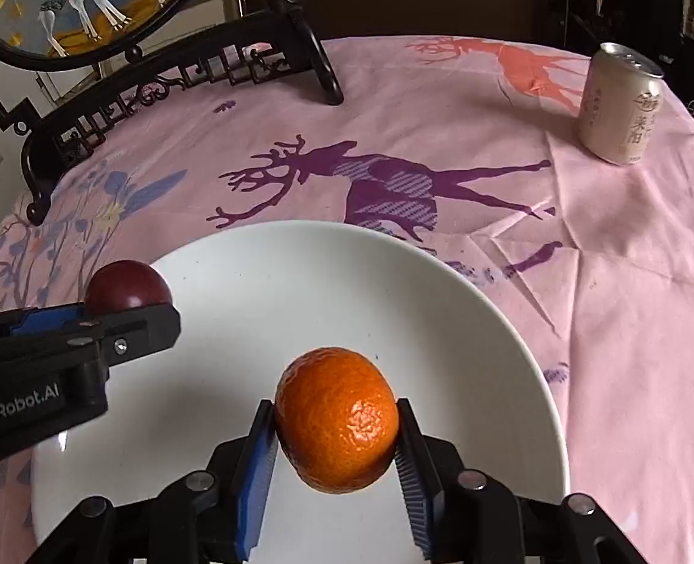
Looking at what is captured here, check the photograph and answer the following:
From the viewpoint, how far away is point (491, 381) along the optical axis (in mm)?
139

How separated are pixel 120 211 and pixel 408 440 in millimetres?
307

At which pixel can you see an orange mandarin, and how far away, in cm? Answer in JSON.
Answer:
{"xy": [336, 426], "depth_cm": 9.4}

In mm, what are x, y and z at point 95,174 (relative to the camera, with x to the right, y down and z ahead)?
(-281, -128, 341)

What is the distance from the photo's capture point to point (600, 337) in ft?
0.519

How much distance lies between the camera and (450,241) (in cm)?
19.9

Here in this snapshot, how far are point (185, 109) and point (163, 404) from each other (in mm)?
355

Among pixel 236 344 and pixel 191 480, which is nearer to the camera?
pixel 191 480

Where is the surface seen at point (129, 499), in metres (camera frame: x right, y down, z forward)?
(-0.112, 0.109, 0.144)

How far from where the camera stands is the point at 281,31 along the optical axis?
0.320 metres

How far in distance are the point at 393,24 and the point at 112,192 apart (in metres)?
0.840

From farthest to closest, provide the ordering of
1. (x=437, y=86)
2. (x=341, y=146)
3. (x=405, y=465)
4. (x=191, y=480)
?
1. (x=437, y=86)
2. (x=341, y=146)
3. (x=405, y=465)
4. (x=191, y=480)

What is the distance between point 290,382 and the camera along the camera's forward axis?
106 mm

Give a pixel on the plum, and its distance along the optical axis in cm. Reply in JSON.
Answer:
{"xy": [126, 286], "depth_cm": 12.9}

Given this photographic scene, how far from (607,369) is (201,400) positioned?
0.673ft

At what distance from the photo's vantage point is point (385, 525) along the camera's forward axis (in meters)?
0.129

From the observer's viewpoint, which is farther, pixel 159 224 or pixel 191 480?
pixel 159 224

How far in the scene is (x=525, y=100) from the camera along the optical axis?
0.952 ft

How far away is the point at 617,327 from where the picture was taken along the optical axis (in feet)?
0.520
